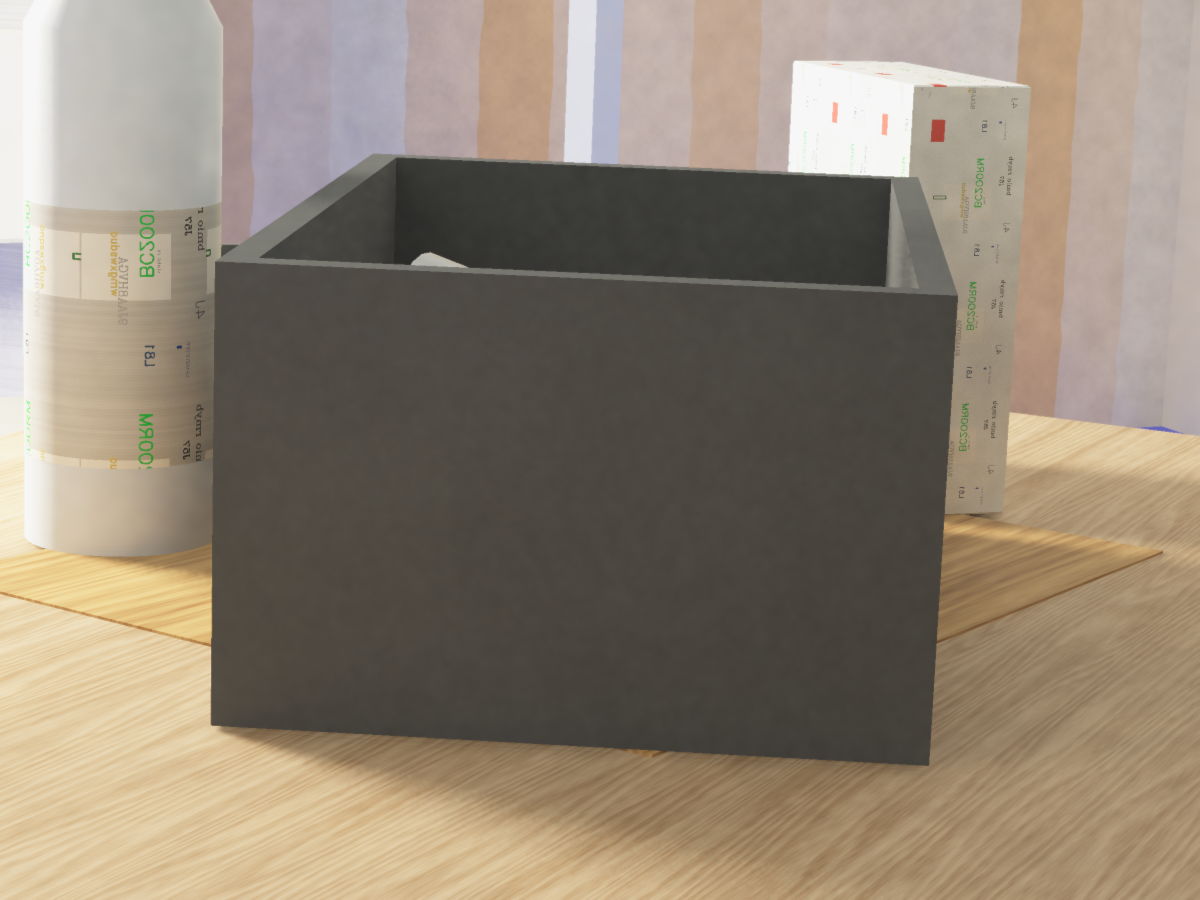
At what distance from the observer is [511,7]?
4.926 meters

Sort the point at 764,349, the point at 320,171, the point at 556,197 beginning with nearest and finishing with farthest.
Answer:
the point at 764,349 → the point at 556,197 → the point at 320,171

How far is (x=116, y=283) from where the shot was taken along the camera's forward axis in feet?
4.188

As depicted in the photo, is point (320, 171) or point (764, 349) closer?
point (764, 349)

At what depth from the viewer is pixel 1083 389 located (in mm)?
5560

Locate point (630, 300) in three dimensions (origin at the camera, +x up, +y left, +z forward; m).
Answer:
(0.052, -0.011, 1.018)

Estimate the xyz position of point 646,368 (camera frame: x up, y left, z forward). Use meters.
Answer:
(0.029, -0.016, 1.023)

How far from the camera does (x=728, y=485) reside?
1.029 metres

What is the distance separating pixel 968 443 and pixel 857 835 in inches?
19.53

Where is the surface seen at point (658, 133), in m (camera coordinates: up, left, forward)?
(0.551, -0.102, 5.085)

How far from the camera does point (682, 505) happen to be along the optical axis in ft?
3.385

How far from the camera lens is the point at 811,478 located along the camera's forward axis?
40.41 inches

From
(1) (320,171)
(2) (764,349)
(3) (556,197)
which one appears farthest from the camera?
(1) (320,171)

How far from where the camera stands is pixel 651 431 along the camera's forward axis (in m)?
1.027

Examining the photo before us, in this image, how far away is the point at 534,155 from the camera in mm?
4997

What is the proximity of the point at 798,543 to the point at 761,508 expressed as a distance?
0.060ft

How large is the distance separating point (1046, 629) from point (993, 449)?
21.8 centimetres

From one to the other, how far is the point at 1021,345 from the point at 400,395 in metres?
4.537

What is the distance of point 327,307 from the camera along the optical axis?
102.6 centimetres

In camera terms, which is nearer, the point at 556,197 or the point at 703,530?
the point at 703,530

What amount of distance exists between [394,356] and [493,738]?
143 mm

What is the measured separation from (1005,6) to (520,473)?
174.48 inches
